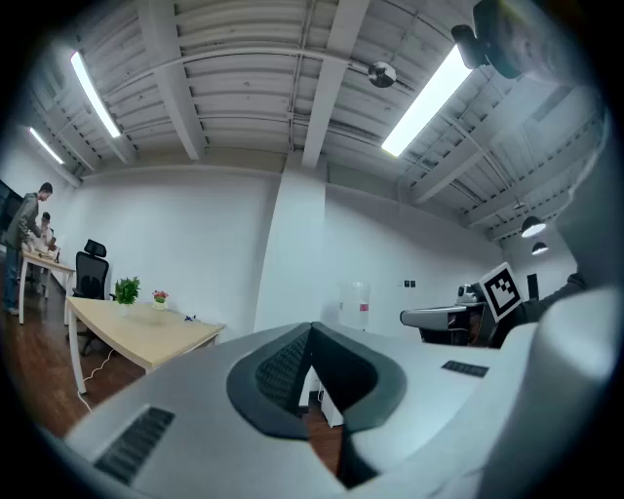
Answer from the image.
How far is the spot at pixel (350,242) from me, looking through this camera, in m? 2.13m
For the log: distance between the spot at pixel (350,242) and the spot at pixel (244,197), in m? 1.70m
How far away does the spot at pixel (343,207) sit from the point where this was shot, in m? 2.26m
I'd like to know the distance between the spot at pixel (391,333) and the spot at pixel (265,127). Use m. 3.63m
which is deeper the spot at pixel (413,261) or the spot at pixel (391,333) the spot at pixel (413,261)
Estimate how far from the lens the spot at pixel (357,228) is. Use m. 2.20m
Estimate how far from the lens the spot at pixel (244,197) is. Use m. 1.97m
